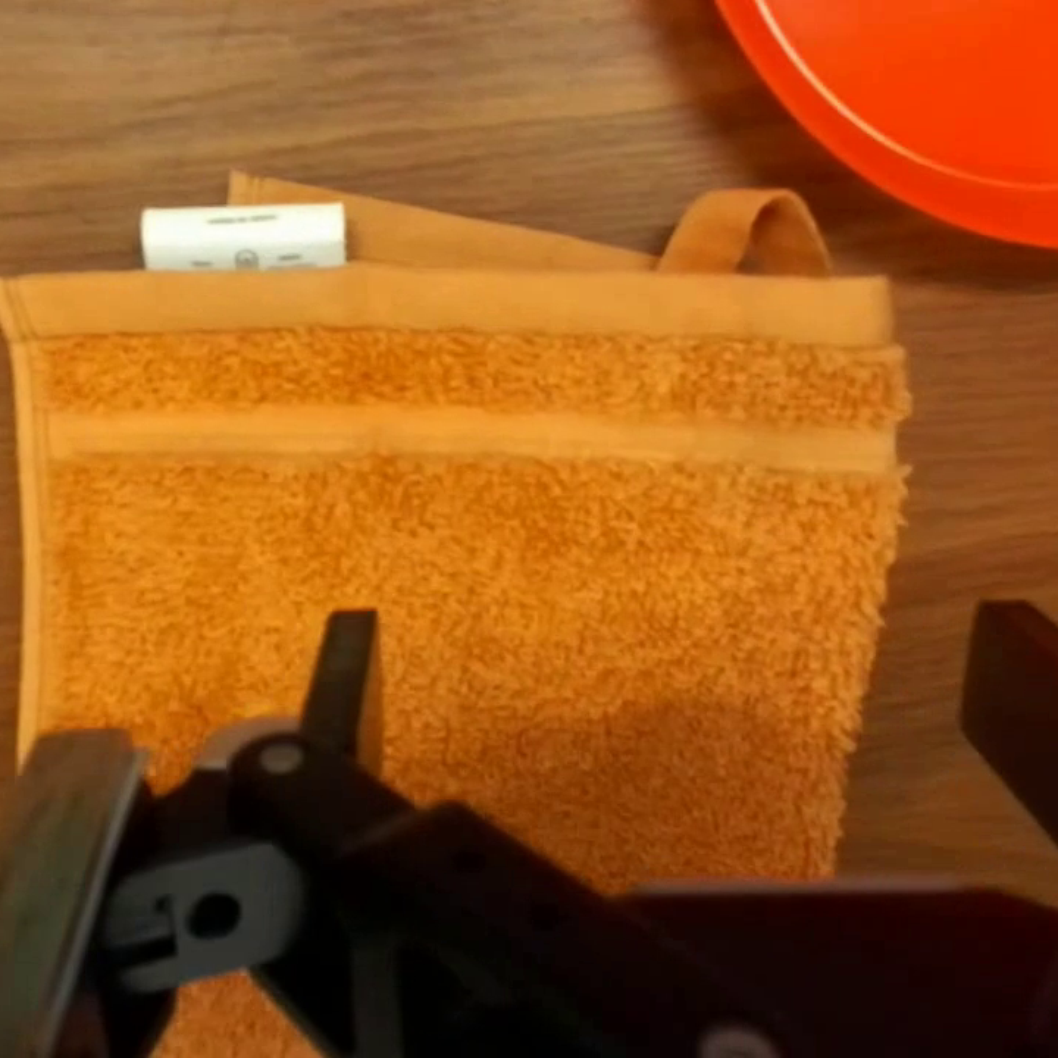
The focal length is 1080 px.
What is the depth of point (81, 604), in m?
0.24
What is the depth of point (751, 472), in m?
0.24
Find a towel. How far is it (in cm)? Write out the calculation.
Position in the image: (547, 450)
Opposite edges: (25, 550), (895, 537)
Span in pixels = sqrt((895 - 25)^2 + (550 - 537)^2) = 870 px
True span ≈ 19.4 cm
Distance = focal length * true span / span in pixels = 1080 * 19.4 / 870 = 24.1 cm
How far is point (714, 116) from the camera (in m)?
0.24
